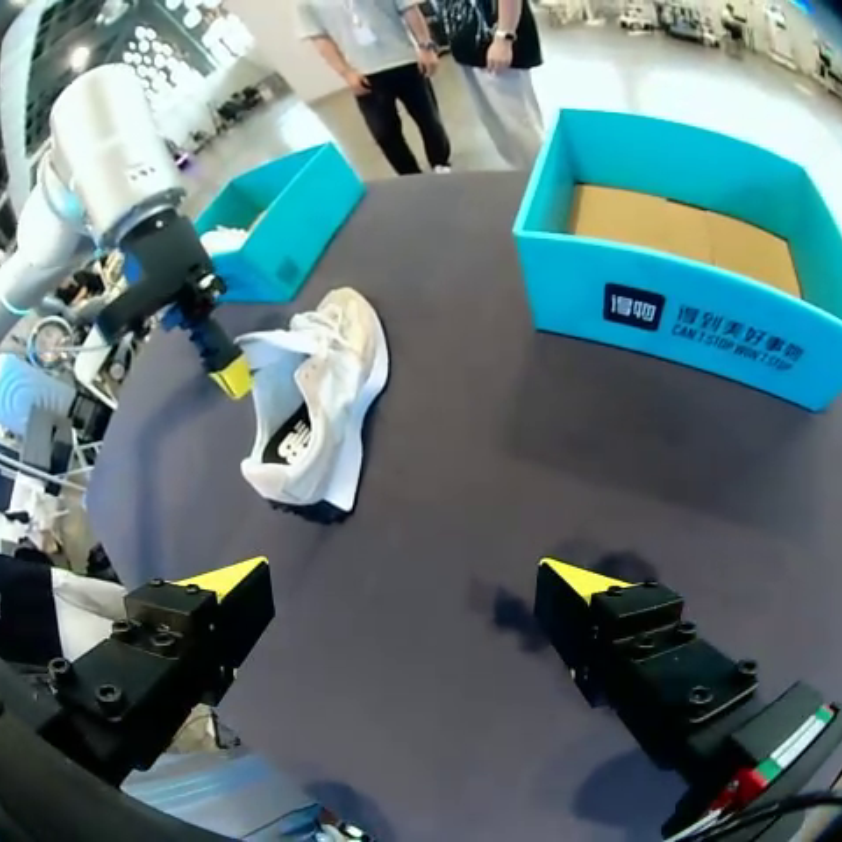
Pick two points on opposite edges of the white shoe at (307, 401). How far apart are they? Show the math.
Real size ≈ 13.5 cm
Edges: (255, 403), (374, 399)
Apparent size = √((374 − 255)² + (403 − 399)²) = 119 px
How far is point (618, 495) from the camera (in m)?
0.293
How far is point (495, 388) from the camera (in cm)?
38.0
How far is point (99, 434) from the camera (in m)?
2.672
